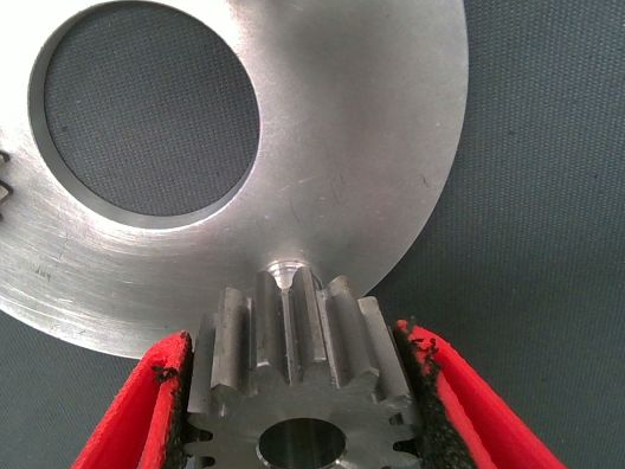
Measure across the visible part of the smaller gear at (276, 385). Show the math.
Real size ≈ 3.6 cm
Edges: (192, 385), (408, 385)
Size in pixels = 408 − 192 = 216 px
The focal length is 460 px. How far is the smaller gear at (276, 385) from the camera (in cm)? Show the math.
Depth = focal length × real size / size in pixels = 460 × 3.6 / 216 = 7.7 cm
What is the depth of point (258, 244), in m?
0.11
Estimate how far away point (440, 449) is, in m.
0.07
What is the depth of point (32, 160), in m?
0.10
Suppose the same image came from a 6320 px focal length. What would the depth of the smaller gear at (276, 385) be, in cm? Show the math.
Depth = focal length × real size / size in pixels = 6320 × 3.6 / 216 = 105.3 cm
